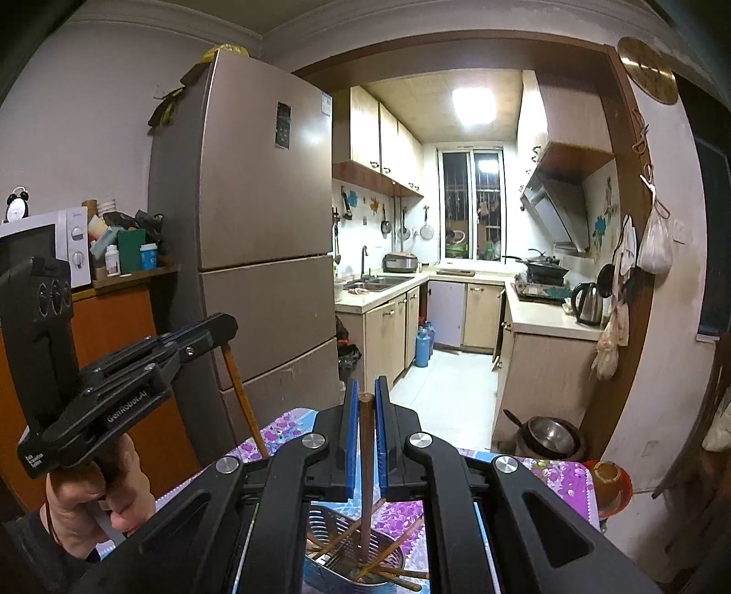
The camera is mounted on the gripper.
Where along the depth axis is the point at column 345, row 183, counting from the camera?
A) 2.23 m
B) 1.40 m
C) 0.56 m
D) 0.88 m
A)
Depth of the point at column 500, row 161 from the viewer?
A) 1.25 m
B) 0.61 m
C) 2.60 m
C)
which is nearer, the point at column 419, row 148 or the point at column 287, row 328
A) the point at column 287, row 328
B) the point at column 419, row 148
A)
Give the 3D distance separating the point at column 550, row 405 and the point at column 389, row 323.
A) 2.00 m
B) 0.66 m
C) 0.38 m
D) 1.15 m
D)
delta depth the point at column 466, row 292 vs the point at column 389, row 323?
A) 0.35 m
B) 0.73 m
B)
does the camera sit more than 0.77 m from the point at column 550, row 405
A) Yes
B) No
A)
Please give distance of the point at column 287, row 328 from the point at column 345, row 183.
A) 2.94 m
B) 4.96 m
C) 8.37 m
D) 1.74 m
D)
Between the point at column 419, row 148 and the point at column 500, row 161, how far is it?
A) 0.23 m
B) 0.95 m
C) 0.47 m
B)
